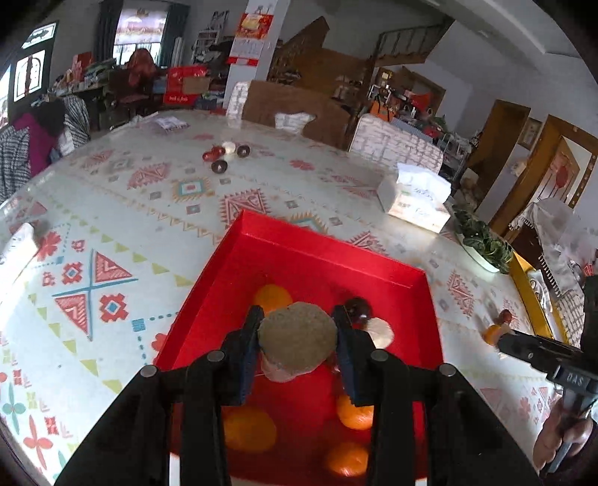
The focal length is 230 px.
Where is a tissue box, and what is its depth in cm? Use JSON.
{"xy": [401, 201], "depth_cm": 37.5}
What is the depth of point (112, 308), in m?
0.155
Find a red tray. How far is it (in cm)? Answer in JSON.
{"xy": [322, 270], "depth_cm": 25.5}
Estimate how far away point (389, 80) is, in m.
2.105
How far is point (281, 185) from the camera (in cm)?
37.3
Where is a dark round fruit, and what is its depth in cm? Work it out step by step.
Position in the image: (358, 307)
Edges: (353, 297), (364, 324)
Size in pixels = sqrt((364 - 353)**2 + (324 - 297)**2) = 29 px
Physical size ~ 2.7 cm
Depth = focal length * physical size / size in pixels = 230 * 2.7 / 29 = 21.4 cm
